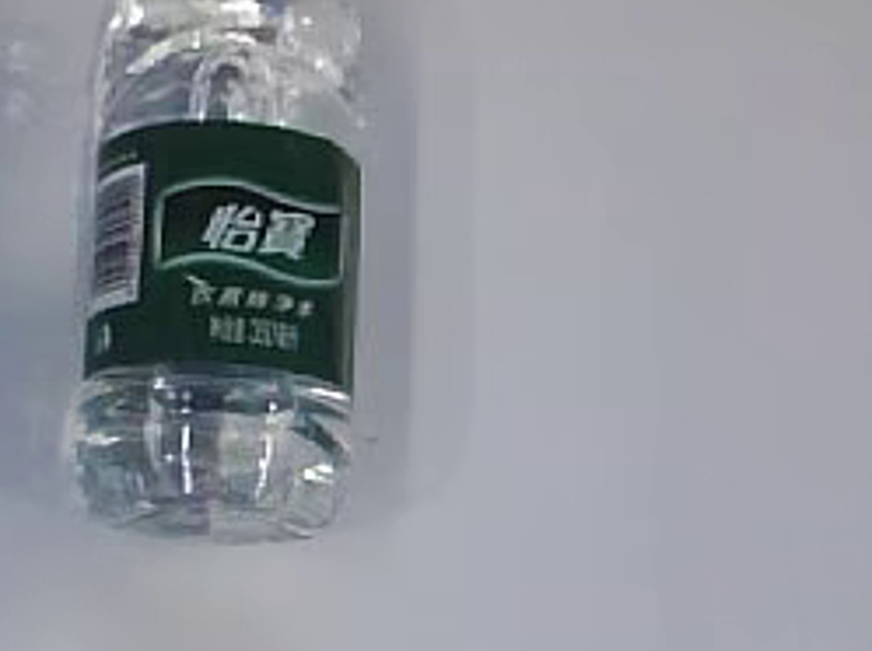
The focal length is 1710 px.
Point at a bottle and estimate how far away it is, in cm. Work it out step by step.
Pixel: (225, 194)
Endpoints: (98, 147), (353, 159)
Apparent size = sqrt((353 - 98)^2 + (159 - 147)^2) = 255 px
Real size ≈ 5.6 cm
Depth = focal length * real size / apparent size = 1710 * 5.6 / 255 = 37.6 cm
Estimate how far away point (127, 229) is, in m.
0.366
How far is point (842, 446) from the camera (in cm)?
41.5
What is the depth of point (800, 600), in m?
0.406
